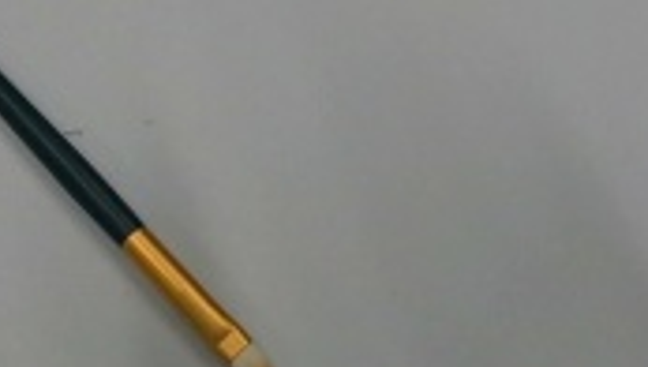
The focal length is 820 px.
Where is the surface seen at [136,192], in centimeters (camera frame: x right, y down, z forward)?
(-4.5, 0.2, 19.4)

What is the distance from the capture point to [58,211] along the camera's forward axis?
0.620 feet

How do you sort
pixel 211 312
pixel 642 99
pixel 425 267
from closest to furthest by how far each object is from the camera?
pixel 211 312, pixel 425 267, pixel 642 99

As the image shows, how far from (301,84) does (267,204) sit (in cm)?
3.4

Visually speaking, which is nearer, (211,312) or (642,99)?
(211,312)

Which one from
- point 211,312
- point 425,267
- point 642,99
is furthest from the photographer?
point 642,99

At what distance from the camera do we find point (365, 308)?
0.193m

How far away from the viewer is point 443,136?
21.2 cm

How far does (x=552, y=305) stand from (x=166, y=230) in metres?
0.093

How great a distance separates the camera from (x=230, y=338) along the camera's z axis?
0.178 metres

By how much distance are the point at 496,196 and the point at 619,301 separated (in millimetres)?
38

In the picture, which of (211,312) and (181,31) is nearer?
(211,312)

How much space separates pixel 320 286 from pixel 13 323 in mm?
68

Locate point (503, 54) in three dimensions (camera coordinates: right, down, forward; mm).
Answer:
(50, -36, 225)

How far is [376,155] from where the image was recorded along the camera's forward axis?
0.208 metres

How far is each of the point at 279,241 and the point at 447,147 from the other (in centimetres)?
5.1

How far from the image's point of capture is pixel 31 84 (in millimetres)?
199

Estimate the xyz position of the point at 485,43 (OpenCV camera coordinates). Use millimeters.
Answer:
(45, -39, 225)

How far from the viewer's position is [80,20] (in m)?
0.208

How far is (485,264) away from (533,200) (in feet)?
0.073

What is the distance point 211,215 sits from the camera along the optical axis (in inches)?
7.67

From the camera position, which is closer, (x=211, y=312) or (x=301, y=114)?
(x=211, y=312)

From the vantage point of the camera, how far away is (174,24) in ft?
0.696
